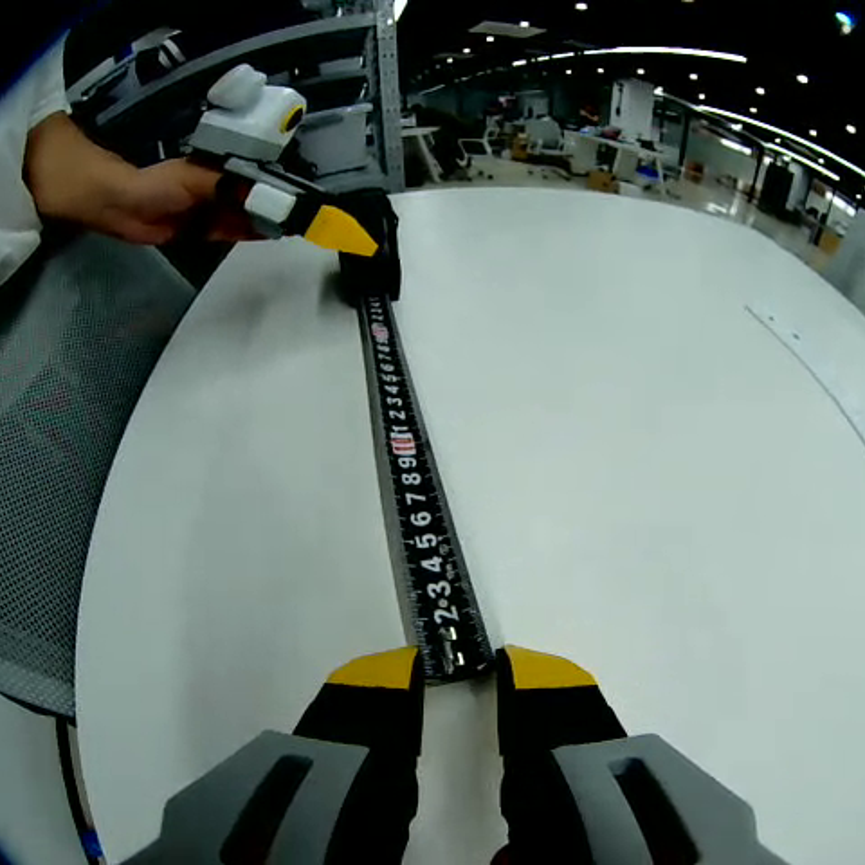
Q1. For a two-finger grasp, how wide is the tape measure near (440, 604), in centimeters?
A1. 2.5 centimeters.

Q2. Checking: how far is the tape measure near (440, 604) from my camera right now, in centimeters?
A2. 12.2 centimeters.

